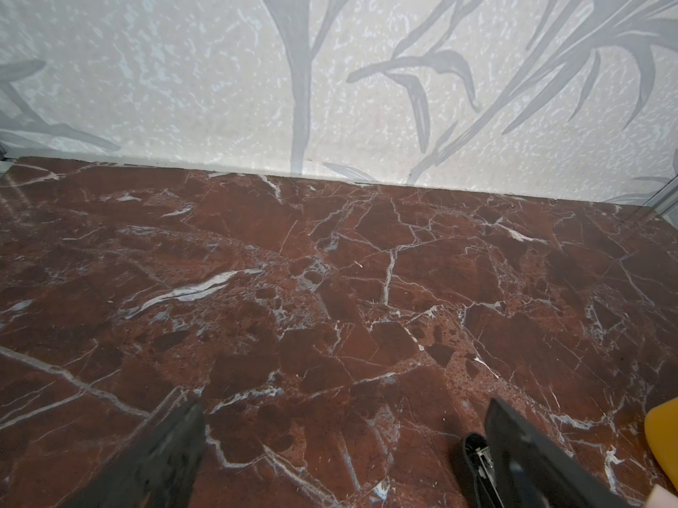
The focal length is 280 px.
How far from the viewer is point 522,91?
428 mm

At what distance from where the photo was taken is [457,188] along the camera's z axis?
1.693 feet

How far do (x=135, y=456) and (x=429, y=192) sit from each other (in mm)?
474

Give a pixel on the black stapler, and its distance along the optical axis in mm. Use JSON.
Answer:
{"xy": [474, 452], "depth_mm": 213}

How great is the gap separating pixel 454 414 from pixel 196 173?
15.93 inches

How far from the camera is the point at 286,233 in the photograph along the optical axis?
1.166 ft

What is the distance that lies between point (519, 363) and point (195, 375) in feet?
1.045

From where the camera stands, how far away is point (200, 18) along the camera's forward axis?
31.9 centimetres

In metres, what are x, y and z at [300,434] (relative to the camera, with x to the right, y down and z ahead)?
(-0.030, 0.132, 0.224)

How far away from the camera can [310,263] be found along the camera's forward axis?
0.333 m

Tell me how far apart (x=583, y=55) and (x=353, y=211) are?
39.5 cm

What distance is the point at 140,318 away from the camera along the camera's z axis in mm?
257

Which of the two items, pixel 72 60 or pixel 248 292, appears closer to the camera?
pixel 248 292

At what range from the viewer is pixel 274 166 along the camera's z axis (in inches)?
17.87

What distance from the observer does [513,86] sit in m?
0.422

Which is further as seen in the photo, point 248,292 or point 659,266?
point 659,266

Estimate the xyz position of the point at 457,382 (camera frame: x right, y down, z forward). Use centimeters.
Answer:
(11.5, 11.6, 27.6)

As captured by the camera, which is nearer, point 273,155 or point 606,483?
point 606,483
